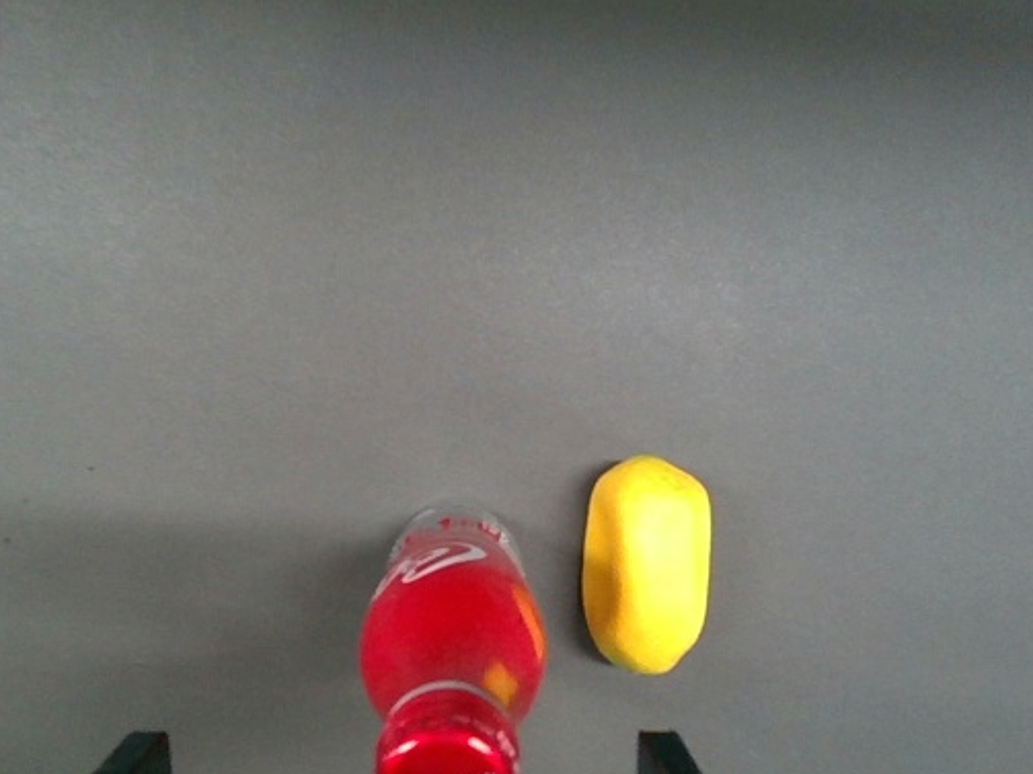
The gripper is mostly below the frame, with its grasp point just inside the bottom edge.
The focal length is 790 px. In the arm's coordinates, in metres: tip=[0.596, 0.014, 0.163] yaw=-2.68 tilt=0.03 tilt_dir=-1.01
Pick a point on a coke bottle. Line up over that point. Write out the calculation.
Coke bottle: pixel (450, 682)
Where the gripper would land: (395, 746)
Gap right in the image ≈ 0.011 m
Gap up in the image ≈ 0.009 m
Image right, in the arm's axes = (cos(yaw), sin(yaw)) = (cos(-2.68), sin(-2.68)) = (-0.895, -0.445)
Image up, in the arm's axes = (-sin(yaw), cos(yaw)) = (0.445, -0.895)
Move = gap right × image right + gap up × image up = 0.011 × (-0.895, -0.445) + 0.009 × (0.445, -0.895) = (-0.006, -0.013) m
Goal = tip + move = (0.596, 0.014) + (-0.006, -0.013) = (0.590, 0.001) m
Distance to move = √((-0.006)² + (-0.013)²) = 0.014 m
Lined up already (within 0.02 m)? 0.014 < 0.02, so yes
